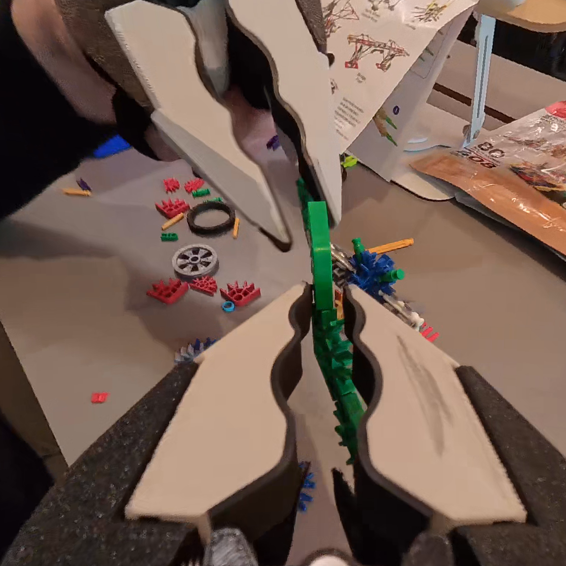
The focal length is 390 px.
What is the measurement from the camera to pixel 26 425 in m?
0.352

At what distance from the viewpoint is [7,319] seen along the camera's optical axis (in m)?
0.335

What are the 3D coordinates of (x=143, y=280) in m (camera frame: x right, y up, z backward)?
(-0.114, -0.002, -0.354)

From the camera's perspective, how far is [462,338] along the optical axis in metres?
0.285

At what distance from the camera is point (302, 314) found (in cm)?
12.1

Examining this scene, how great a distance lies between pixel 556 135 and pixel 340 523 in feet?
1.682

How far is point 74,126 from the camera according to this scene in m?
0.283

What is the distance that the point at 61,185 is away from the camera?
45.0cm

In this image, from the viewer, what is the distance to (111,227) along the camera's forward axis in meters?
0.405

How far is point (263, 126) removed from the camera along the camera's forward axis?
0.216 metres

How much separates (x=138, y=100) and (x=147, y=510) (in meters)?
0.136

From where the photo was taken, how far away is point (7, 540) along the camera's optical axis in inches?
10.40

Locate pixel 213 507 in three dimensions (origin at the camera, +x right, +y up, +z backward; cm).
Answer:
(-1.1, -3.7, -6.2)

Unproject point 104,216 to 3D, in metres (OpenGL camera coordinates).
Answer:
(-0.166, 0.058, -0.416)
